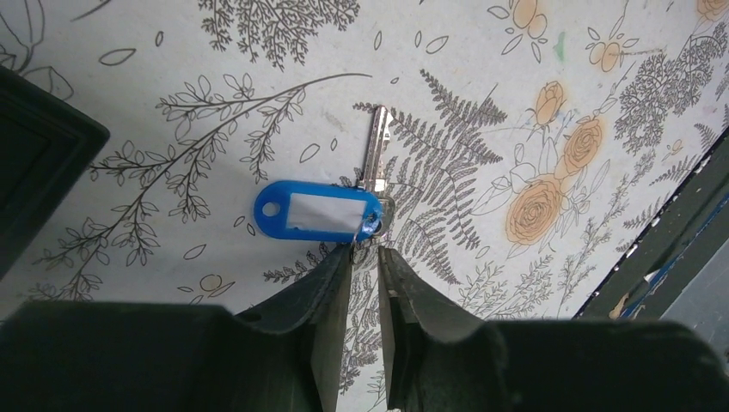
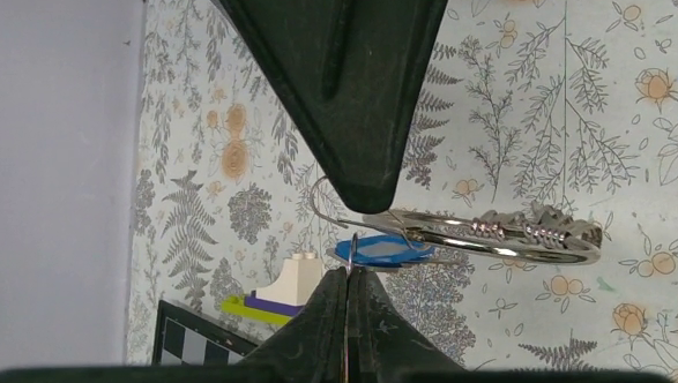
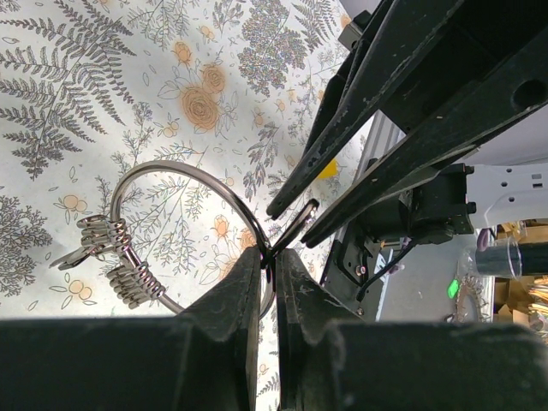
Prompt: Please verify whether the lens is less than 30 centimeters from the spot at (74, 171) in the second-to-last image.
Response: no

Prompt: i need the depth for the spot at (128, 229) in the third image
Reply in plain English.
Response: The distance between the camera and the spot at (128, 229) in the third image comes out to 29.3 centimeters.

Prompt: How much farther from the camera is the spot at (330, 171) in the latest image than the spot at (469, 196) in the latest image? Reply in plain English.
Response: The distance from the camera to the spot at (330, 171) in the latest image minus the distance to the spot at (469, 196) in the latest image comes out to 6.6 centimeters.

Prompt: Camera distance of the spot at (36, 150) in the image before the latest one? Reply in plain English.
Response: From the lens, the spot at (36, 150) in the image before the latest one is about 56.8 centimeters away.

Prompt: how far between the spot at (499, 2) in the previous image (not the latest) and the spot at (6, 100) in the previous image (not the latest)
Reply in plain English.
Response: The straight-line distance between the spot at (499, 2) in the previous image (not the latest) and the spot at (6, 100) in the previous image (not the latest) is 50.4 centimeters.

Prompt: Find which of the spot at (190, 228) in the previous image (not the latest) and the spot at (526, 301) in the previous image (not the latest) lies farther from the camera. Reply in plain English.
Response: Given the spot at (190, 228) in the previous image (not the latest) and the spot at (526, 301) in the previous image (not the latest), the farther one from the lens is the spot at (190, 228) in the previous image (not the latest).

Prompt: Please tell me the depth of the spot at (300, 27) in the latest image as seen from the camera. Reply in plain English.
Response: The depth at the spot at (300, 27) in the latest image is 50.6 centimeters.

